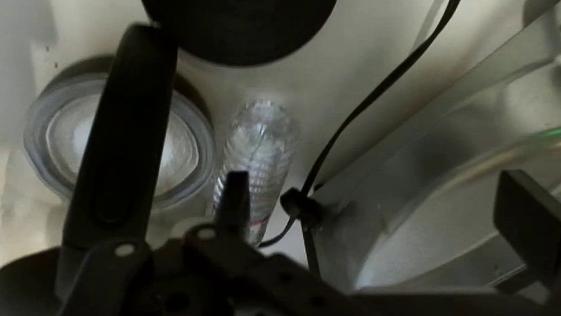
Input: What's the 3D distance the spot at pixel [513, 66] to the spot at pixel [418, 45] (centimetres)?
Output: 7.6cm.
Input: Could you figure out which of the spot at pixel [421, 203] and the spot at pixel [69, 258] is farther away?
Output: The spot at pixel [421, 203].
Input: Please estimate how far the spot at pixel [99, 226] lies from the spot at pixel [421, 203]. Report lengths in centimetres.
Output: 21.9cm.
